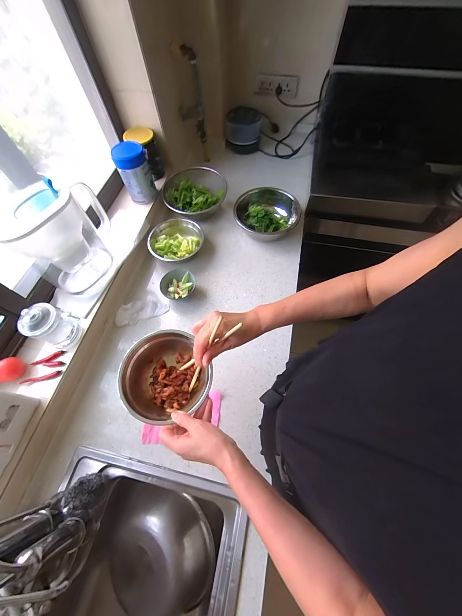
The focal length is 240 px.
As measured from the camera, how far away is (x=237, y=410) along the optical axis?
24.66 inches

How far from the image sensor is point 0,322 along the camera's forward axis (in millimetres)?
602

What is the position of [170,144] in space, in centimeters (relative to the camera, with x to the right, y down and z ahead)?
(-29.1, -78.5, 115.9)

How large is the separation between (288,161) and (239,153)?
9.84 inches

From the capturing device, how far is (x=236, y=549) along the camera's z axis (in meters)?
0.506

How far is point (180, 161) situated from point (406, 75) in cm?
110.9

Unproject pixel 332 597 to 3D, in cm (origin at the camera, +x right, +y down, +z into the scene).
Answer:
(11.4, 32.4, 27.0)

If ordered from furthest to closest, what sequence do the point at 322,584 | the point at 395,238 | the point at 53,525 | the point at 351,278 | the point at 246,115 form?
1. the point at 246,115
2. the point at 395,238
3. the point at 53,525
4. the point at 351,278
5. the point at 322,584

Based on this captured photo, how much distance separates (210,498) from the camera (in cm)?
54.9

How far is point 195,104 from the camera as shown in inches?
38.48

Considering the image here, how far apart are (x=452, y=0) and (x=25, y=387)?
190.7cm

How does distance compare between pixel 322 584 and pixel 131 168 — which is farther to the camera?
pixel 131 168

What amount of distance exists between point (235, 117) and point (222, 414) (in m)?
1.339

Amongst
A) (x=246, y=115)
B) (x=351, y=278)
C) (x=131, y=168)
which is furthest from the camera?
(x=246, y=115)

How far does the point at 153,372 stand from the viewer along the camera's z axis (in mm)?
492

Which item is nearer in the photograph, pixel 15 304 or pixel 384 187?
pixel 15 304

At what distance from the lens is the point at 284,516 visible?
1.046ft

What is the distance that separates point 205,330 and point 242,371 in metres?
0.324

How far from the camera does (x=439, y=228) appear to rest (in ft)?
3.084

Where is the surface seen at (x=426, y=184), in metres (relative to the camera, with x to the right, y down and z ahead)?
(0.885, -0.561, 1.094)

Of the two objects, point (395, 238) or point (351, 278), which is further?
point (395, 238)

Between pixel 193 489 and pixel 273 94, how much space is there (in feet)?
5.716

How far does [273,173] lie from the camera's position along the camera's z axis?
4.080 feet
